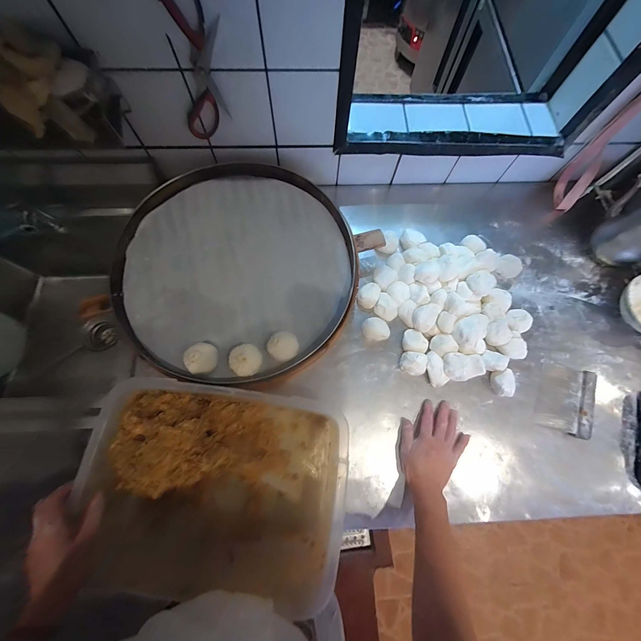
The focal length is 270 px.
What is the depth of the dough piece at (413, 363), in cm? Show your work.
Opposite edges: (399, 363), (427, 363)
Actual size ≈ 6.1 cm
Apparent size = 427 - 399 = 28 px
Depth = focal length · actual size / apparent size = 270 · 6.1 / 28 = 58.8 cm
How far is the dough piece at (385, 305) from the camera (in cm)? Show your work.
Opposite edges: (391, 296), (380, 318)
Actual size ≈ 5.5 cm
Apparent size = √((391 - 380)² + (318 - 296)²) = 25 px
Depth = focal length · actual size / apparent size = 270 · 5.5 / 25 = 59.4 cm
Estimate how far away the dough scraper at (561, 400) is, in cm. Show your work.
Opposite edges: (572, 368), (560, 431)
Actual size ≈ 13.7 cm
Apparent size = √((572 - 560)² + (431 - 368)²) = 64 px
Depth = focal length · actual size / apparent size = 270 · 13.7 / 64 = 57.8 cm
